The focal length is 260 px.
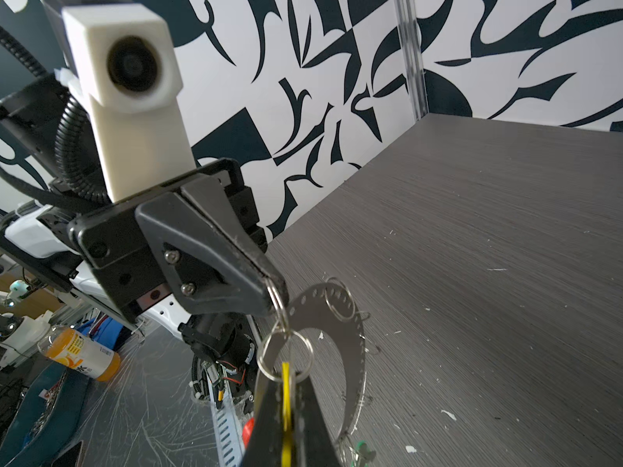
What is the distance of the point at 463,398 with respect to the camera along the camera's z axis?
1.099ft

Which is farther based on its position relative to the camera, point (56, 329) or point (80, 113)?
point (56, 329)

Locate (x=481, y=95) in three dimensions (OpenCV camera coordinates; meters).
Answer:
(0.417, -0.319, 0.691)

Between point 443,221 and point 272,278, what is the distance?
1.639 ft

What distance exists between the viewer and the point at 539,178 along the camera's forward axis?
507 mm

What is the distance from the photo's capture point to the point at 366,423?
35.3 centimetres

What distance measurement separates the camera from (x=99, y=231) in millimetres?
114

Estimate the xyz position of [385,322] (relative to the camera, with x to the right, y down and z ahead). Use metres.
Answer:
(0.118, 0.137, 0.435)

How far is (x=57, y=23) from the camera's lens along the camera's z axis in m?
0.093

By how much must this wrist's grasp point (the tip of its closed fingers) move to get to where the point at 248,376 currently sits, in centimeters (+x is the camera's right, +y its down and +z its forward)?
(-10.4, 18.6, 35.9)

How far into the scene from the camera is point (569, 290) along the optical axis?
371 mm

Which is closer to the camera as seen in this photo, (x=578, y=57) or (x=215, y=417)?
(x=215, y=417)

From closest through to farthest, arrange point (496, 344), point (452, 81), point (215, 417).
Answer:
point (496, 344) → point (215, 417) → point (452, 81)

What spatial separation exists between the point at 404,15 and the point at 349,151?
33.7cm

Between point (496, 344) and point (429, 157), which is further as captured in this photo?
point (429, 157)

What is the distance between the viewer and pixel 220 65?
564 millimetres

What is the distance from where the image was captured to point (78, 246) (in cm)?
11.5

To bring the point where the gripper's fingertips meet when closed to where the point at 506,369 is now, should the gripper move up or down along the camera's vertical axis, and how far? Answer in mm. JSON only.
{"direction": "down", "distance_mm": 104}

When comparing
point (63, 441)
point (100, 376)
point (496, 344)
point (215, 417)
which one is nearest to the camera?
point (496, 344)

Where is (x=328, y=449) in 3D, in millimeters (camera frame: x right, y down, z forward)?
(4, 48, 61)

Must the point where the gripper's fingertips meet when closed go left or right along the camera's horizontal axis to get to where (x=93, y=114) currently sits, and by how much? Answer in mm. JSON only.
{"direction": "left", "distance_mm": 85}

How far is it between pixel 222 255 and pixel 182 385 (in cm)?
53.4

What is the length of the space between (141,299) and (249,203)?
0.088 metres

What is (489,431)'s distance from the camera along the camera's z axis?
307 mm

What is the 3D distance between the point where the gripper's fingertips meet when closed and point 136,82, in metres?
0.129

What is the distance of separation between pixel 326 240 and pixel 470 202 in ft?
0.971
